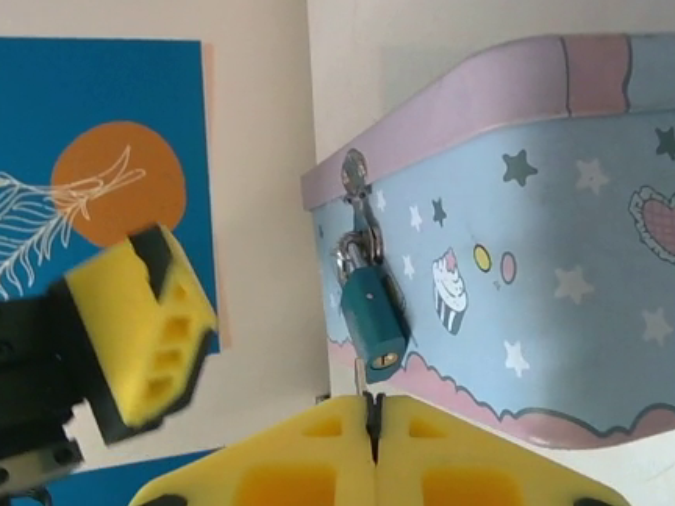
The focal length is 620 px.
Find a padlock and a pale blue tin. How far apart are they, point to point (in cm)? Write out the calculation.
Padlock: pixel (374, 317), depth ~ 16.8 cm
Pale blue tin: pixel (655, 238), depth ~ 11.1 cm
Difference across the image ~ 5.6 cm
Depth difference = 16.8 - 11.1 = 5.7 cm
Total distance = sqrt(difference across the image**2 + depth difference**2) = sqrt(5.6**2 + 5.7**2) = 8.0 cm
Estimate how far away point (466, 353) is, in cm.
13.1
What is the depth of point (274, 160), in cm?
83.2
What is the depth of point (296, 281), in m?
0.83
